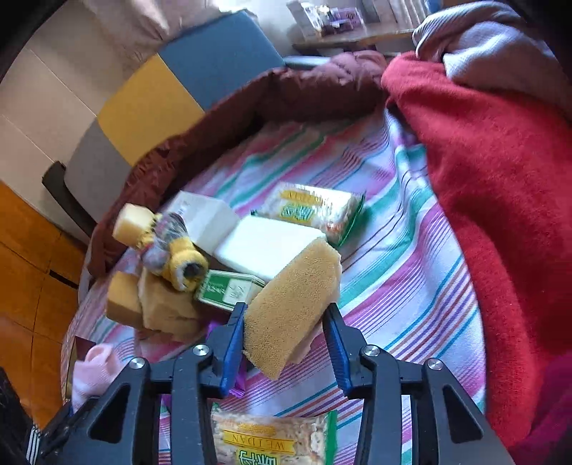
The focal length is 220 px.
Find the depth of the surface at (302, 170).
Somewhere near 251 mm.
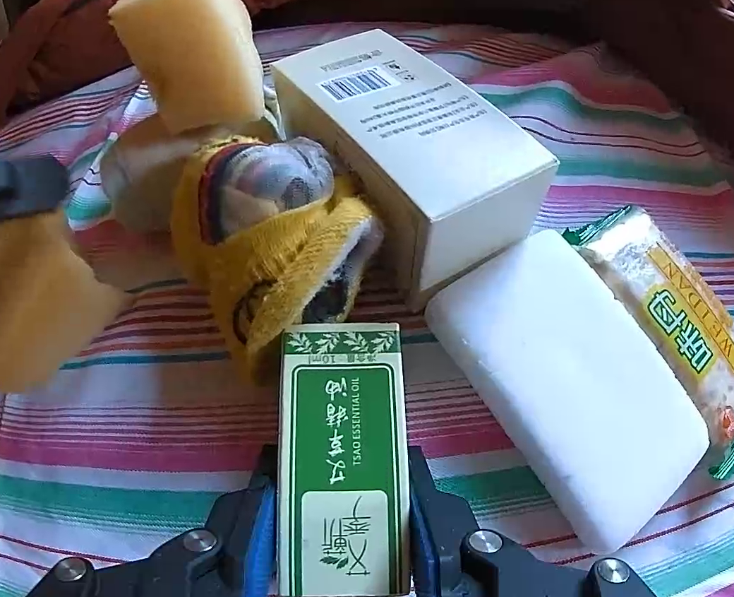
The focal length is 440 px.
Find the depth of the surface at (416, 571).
Somewhere near 79 mm.
